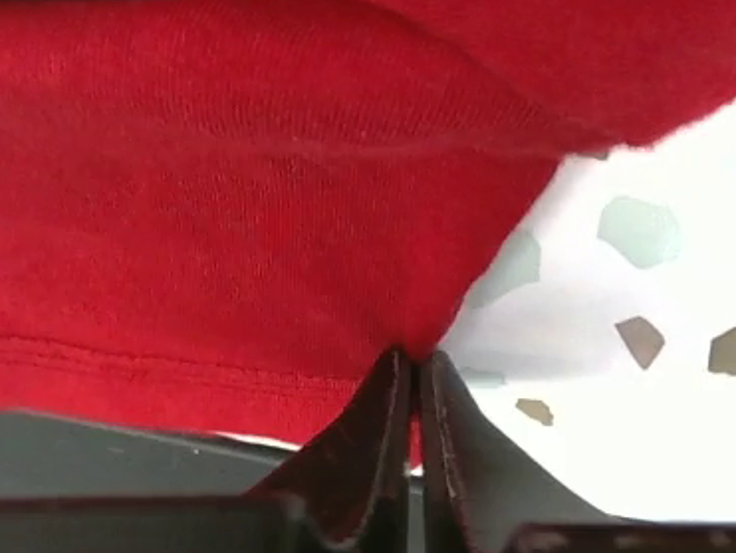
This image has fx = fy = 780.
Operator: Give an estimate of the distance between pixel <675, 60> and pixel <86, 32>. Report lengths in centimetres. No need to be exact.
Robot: 7 cm.
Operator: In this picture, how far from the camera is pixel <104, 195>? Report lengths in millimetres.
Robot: 127 mm.
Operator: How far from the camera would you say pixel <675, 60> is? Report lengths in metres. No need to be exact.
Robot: 0.08 m.
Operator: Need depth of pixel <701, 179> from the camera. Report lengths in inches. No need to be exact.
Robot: 4 in.
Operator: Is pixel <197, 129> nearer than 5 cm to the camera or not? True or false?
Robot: False.
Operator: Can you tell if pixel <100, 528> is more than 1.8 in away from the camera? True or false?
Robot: False.
